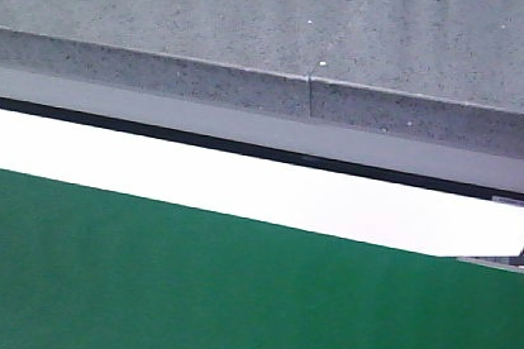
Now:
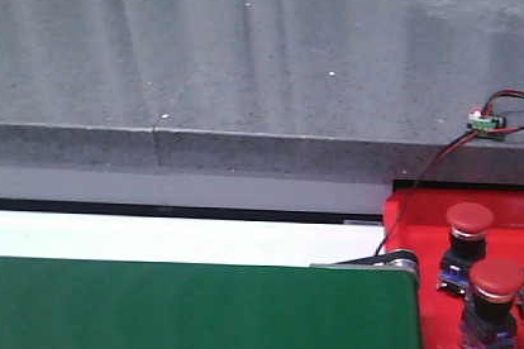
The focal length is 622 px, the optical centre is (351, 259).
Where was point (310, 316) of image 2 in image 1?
[453, 320]
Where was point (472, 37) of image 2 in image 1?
out of view
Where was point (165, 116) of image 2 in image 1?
[322, 64]
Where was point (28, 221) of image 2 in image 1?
[177, 155]
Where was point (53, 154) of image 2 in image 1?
[208, 92]
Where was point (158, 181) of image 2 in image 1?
[306, 130]
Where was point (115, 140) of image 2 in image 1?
[270, 86]
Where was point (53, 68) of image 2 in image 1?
out of view
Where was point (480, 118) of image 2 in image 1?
out of view
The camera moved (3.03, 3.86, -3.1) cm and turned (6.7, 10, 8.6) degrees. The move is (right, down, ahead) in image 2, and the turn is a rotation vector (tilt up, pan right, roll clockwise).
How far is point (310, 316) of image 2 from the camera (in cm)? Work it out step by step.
Same point in image 1: (453, 320)
Lens distortion: small
With the camera's turn undone = (453, 320) rotated by (-6.7, -10, -8.6) degrees = (358, 385)
Shift in y = 385 - 316 = 69 px
Pixels from centre = 385 - 259 = 126 px
Depth = (focal length * move down - pixels from centre * move ahead) / shift = (622 * 3.86 - 126 * (-3.1)) / 69 = (2400.92 - (-390.6)) / 69 = 2791.52 / 69 = 40.5 cm
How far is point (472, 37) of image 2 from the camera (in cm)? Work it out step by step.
Same point in image 1: out of view, so can't triangulate
Estimated depth ≈ 81.2 cm
